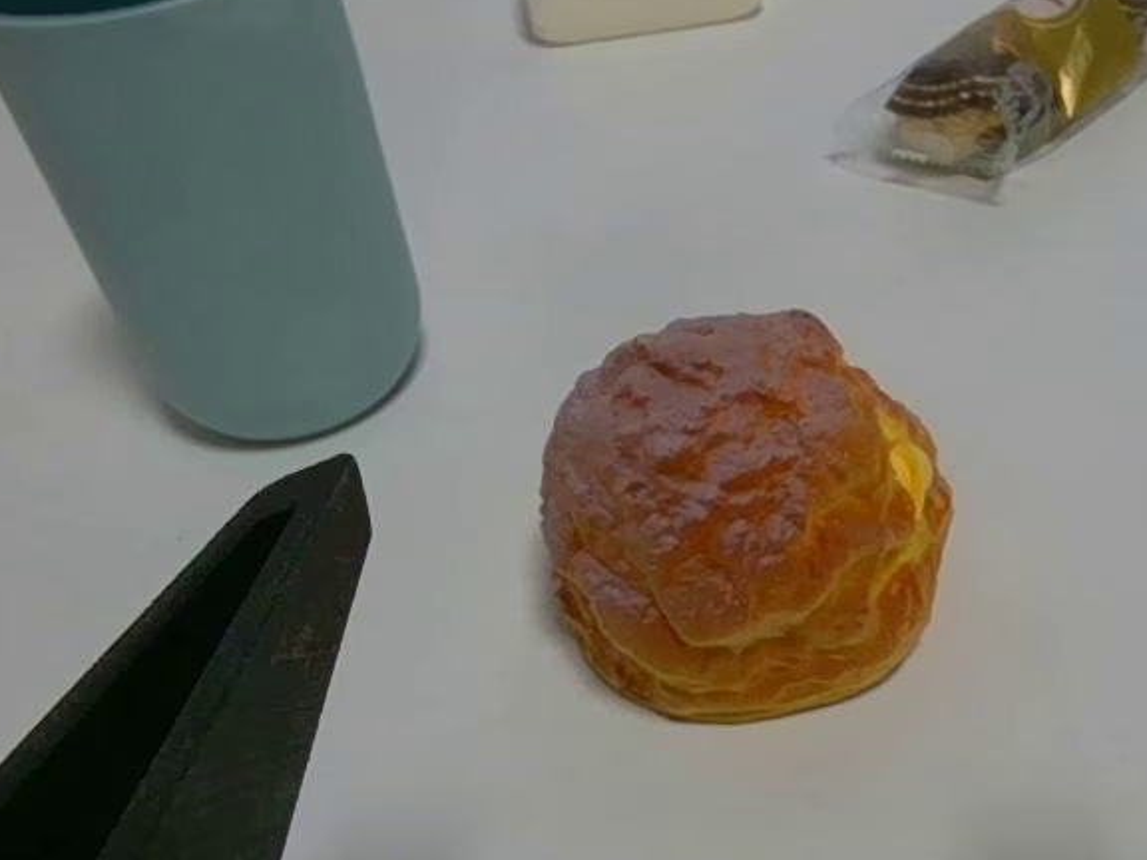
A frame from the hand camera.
**What's the actual width across the brown bun?**
7.2 centimetres

**Range to the brown bun?**
20.6 centimetres

